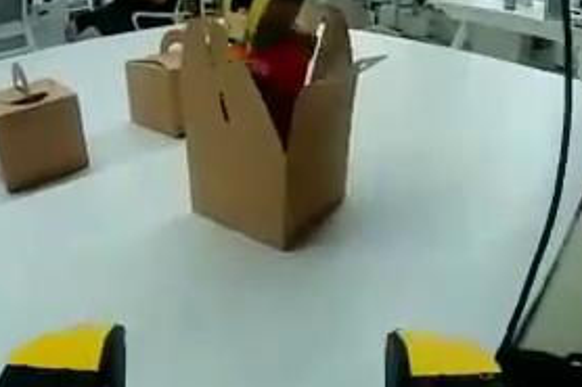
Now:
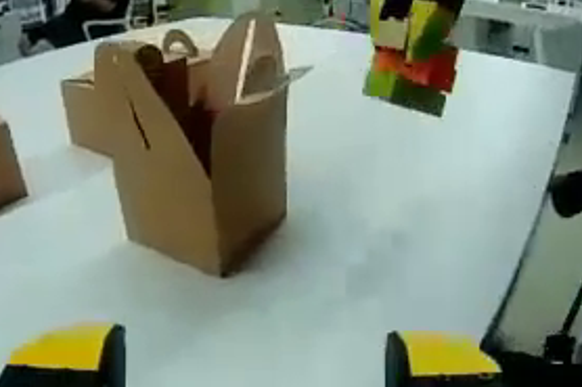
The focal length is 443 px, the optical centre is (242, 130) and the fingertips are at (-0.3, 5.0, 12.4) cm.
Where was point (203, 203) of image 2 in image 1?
[276, 176]
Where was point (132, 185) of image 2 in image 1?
[203, 157]
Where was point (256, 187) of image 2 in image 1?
[323, 167]
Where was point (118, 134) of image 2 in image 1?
[198, 106]
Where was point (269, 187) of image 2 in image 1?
[333, 169]
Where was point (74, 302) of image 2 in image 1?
[131, 270]
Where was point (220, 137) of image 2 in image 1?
[301, 113]
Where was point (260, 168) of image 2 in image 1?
[328, 149]
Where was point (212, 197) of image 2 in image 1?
[285, 171]
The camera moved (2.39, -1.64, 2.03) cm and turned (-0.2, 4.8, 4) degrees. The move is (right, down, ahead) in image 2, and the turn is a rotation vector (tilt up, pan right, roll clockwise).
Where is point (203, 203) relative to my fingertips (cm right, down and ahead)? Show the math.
In image 1: (276, 176)
Lens distortion: small
With the camera's turn undone = (276, 176) rotated by (0.2, -4.8, -4) degrees = (242, 173)
Shift in x = 242 − 203 = 39 px
Pixels from centre = 242 − 242 = 0 px
Depth = (focal length × move right − pixels from centre × move ahead) ÷ shift = (443 × 2.39 − 0 × 2.03) ÷ 39 = (1058.77 − 0) ÷ 39 = 1058.77 ÷ 39 = 27.1 cm
Right of the camera = (x − centre x) × depth ÷ focal length = (203 − 242) × 27.1 ÷ 443 = -2.4 cm
Down from the camera = (y − centre y) × depth ÷ focal length = (203 − 130) × 27.1 ÷ 443 = 4.5 cm
Offset = (right, down, depth) − fingertips = (-2.4, 4.5, 27.1) − (-0.3, 5.0, 12.4) = (-2.1, -0.5, 14.7) cm
Between the fingers? no
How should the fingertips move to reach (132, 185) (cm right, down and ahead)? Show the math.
In image 1: (203, 157)
Lens distortion: too large to triangulate
Depth ≈ 31.1 cm
Right of the camera ≈ -7.9 cm
Down from the camera ≈ 4.0 cm
Offset = (right, down, depth) − fingertips = (-7.9, 4.0, 31.1) − (-0.3, 5.0, 12.4) = (-7.6, -1.0, 18.7) cm
Between the fingers? no
